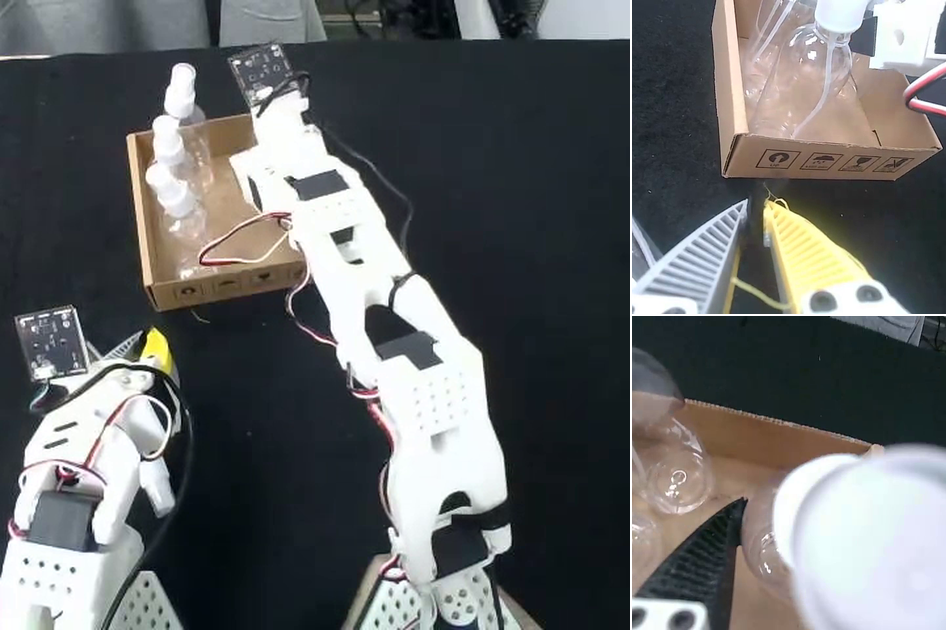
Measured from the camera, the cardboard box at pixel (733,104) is 6.8 inches away.
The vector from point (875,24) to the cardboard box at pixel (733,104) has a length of 3.9 inches.
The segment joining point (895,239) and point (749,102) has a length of 6.3 inches.
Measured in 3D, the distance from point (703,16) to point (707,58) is 2.2 inches.
